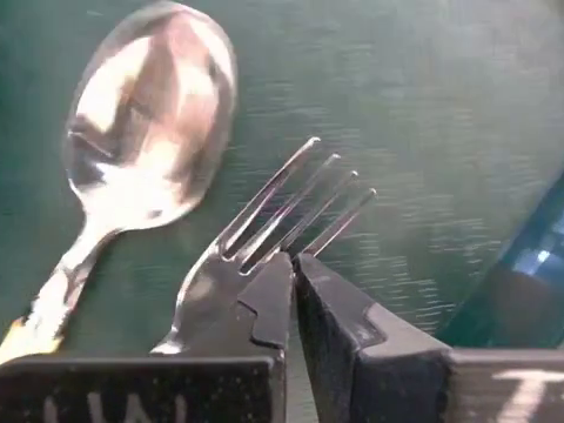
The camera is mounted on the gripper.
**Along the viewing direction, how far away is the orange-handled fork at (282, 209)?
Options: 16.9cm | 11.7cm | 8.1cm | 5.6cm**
11.7cm

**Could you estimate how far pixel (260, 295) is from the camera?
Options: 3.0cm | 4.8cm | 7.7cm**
7.7cm

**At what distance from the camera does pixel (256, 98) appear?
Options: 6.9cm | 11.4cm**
11.4cm

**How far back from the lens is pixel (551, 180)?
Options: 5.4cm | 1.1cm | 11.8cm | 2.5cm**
11.8cm

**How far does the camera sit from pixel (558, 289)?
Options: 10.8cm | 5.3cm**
10.8cm

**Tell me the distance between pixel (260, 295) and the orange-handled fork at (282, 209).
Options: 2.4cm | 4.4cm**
4.4cm

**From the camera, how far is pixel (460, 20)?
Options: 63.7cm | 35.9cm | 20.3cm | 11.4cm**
11.4cm

